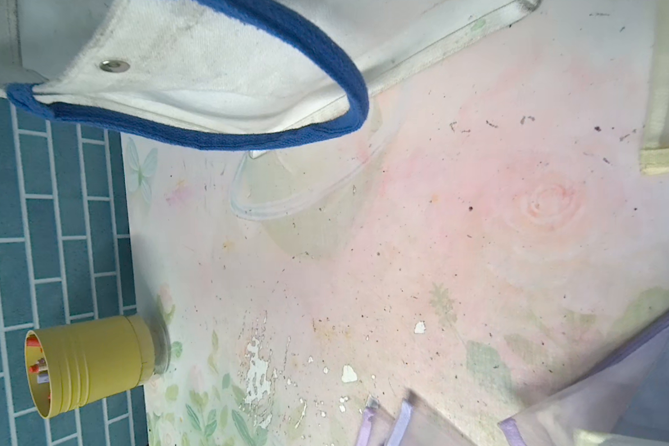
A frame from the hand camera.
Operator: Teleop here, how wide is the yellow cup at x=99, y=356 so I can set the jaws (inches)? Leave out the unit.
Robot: 4
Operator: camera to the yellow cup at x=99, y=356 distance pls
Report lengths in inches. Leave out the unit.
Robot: 21
